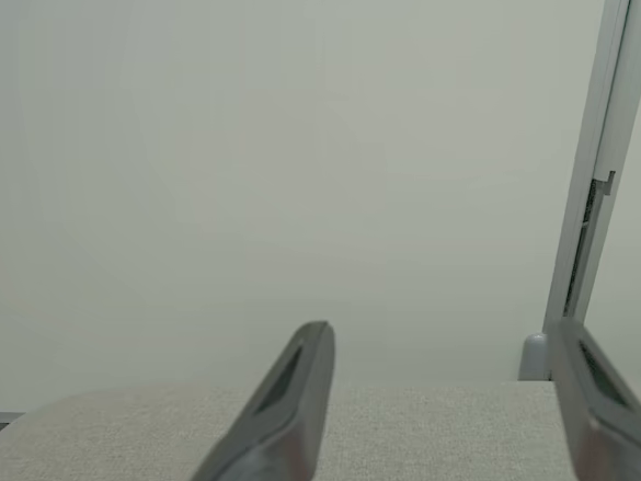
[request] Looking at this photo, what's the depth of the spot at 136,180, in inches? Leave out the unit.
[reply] 31.0
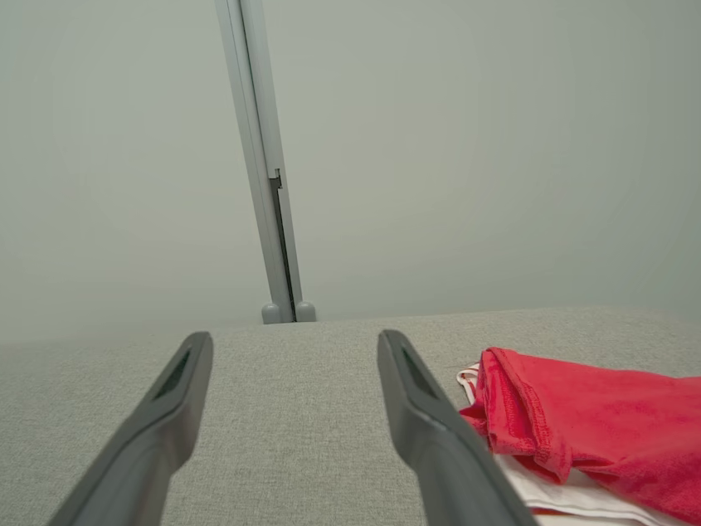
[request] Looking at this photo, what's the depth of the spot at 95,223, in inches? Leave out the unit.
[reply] 30.4
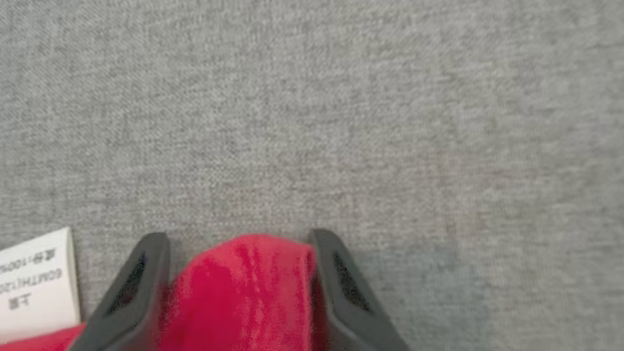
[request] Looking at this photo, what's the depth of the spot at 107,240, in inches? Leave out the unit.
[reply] 4.1
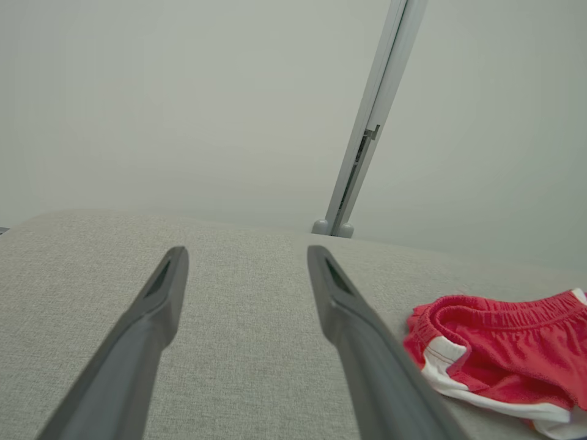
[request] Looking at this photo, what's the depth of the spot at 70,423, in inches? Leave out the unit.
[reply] 1.8
